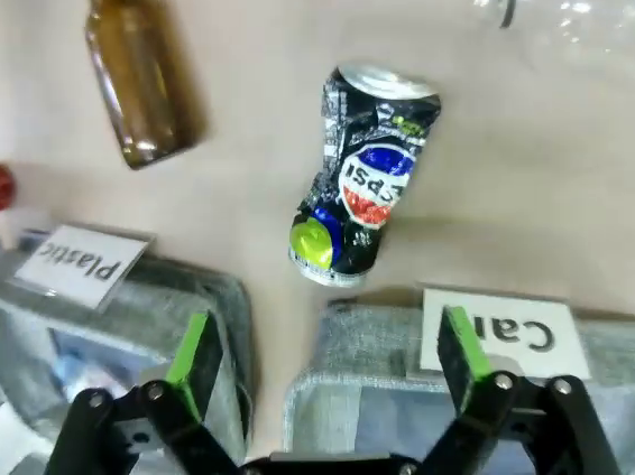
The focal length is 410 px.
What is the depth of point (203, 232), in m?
0.312
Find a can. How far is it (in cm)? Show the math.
Location: (379, 113)
Edge pixels: (304, 275), (393, 73)
Size in pixels = √((393 - 304)² + (275 - 73)²) = 221 px
True size ≈ 12.6 cm
Depth = focal length × true size / size in pixels = 410 × 12.6 / 221 = 23.4 cm
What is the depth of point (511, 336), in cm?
23.4
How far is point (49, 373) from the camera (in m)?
0.400
